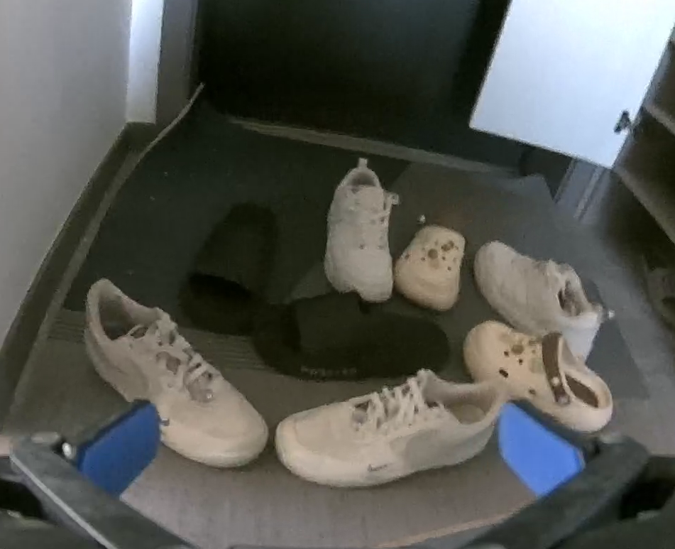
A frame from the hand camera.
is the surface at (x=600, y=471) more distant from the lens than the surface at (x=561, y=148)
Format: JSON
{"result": false}

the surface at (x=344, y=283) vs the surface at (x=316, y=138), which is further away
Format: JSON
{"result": "surface at (x=316, y=138)"}

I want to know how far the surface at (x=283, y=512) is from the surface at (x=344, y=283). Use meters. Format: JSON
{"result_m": 0.375}

